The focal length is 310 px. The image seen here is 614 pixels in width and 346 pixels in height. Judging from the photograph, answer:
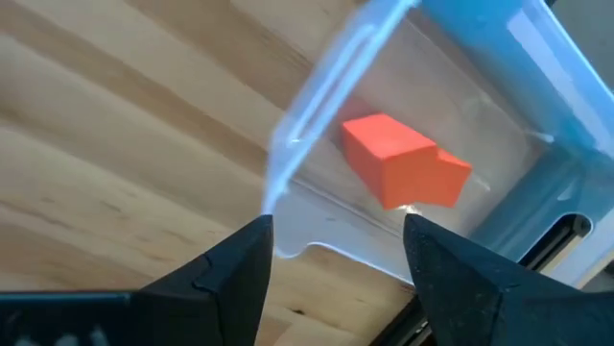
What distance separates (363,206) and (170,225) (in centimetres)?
13.6

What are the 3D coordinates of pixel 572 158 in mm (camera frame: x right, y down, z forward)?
(195, -11, 232)

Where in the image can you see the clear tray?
(336,115)

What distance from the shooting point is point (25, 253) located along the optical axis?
190mm

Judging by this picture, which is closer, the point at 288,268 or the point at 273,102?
the point at 273,102

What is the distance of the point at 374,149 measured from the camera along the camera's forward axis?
0.156 metres

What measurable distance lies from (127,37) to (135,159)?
0.067 meters

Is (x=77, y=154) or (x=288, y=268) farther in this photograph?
(x=288, y=268)

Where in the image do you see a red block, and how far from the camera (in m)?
(403, 159), 0.148 m

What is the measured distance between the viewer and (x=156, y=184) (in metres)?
0.192

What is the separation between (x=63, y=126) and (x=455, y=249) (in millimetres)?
199

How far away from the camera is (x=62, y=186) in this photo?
18.0 cm

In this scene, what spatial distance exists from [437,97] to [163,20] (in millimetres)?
173

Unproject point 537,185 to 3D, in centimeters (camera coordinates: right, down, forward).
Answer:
(18.3, 1.0, 25.2)

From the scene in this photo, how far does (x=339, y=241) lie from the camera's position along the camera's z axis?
24.3 centimetres

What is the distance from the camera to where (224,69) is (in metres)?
0.175

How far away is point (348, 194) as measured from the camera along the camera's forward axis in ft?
0.749

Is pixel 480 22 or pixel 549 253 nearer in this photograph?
pixel 480 22

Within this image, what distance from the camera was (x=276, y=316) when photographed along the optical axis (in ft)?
0.851
